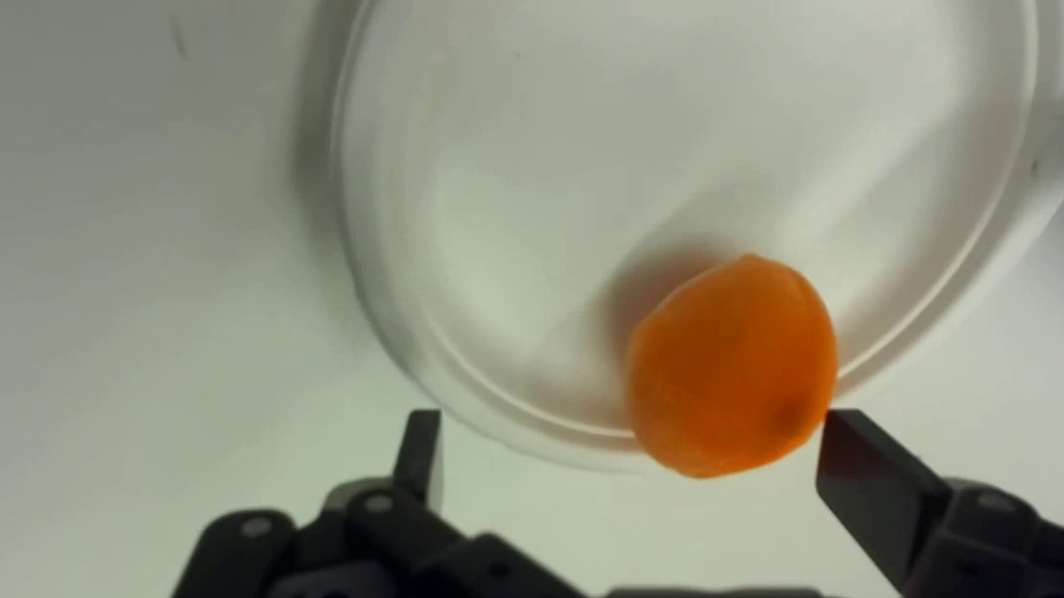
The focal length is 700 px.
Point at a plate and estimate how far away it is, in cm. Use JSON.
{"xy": [548, 192], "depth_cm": 17.3}
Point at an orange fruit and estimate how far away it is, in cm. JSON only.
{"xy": [734, 368], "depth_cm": 16.6}
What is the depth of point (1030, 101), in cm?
16.8
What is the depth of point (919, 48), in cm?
16.3
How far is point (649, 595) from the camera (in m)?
0.099
